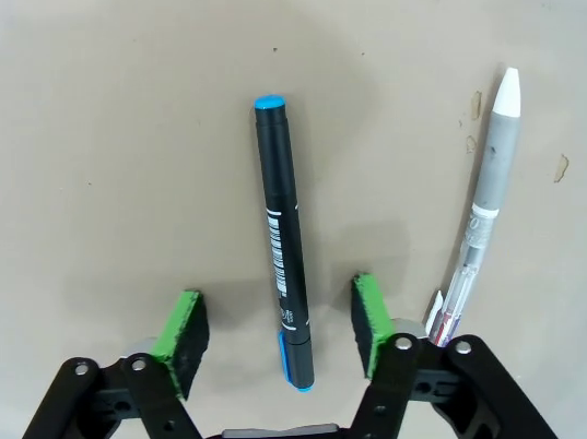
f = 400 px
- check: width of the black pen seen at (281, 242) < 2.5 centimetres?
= yes
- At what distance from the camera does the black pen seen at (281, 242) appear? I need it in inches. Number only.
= 5.2
